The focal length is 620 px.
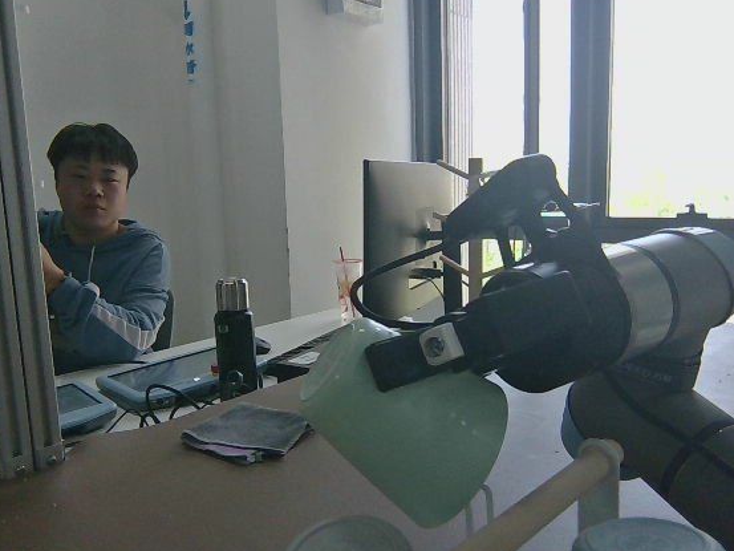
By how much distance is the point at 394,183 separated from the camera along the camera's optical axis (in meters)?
1.19

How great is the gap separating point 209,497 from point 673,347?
44.4 centimetres

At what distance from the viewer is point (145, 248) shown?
159.8 centimetres

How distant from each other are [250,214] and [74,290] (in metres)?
1.16

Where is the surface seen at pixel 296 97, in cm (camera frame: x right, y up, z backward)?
(-27.0, 68.2, -237.0)

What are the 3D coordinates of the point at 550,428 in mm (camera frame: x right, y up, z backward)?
(222, -185, -753)

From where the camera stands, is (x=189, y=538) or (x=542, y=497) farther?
(x=189, y=538)

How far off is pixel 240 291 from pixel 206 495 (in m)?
0.53

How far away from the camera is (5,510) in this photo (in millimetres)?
587

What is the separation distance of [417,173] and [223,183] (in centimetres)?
141.8

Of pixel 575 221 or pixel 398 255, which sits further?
pixel 398 255

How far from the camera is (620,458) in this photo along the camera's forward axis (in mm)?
293

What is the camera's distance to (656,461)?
1.271 feet

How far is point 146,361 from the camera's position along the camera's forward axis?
1.42 metres

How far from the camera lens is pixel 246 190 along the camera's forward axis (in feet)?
8.06

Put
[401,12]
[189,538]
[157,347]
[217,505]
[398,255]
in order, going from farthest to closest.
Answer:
[401,12] → [157,347] → [398,255] → [217,505] → [189,538]

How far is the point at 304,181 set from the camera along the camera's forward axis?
245.0 centimetres

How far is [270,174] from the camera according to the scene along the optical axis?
2391 mm

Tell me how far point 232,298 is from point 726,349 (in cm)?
85.2

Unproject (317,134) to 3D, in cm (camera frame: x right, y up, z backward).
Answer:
(-19.8, 56.5, -248.3)

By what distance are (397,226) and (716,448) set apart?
881 mm

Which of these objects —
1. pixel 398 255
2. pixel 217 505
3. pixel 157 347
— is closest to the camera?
pixel 217 505
